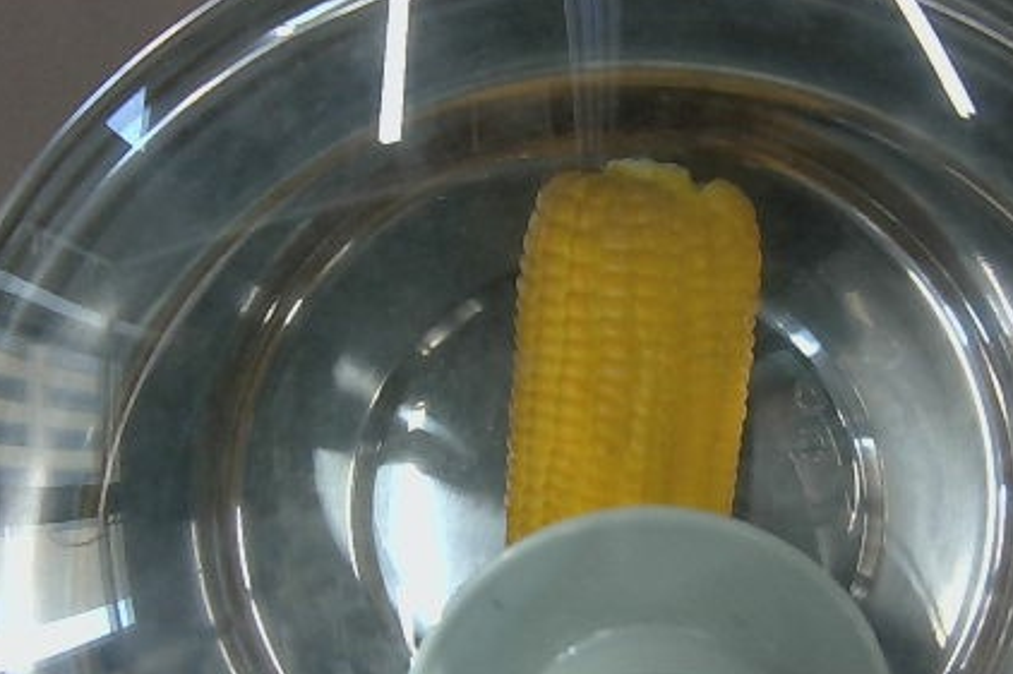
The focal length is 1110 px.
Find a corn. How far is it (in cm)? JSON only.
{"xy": [634, 348], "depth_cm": 21.9}
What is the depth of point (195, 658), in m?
0.23
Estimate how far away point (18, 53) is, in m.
0.30
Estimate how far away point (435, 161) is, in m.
0.21
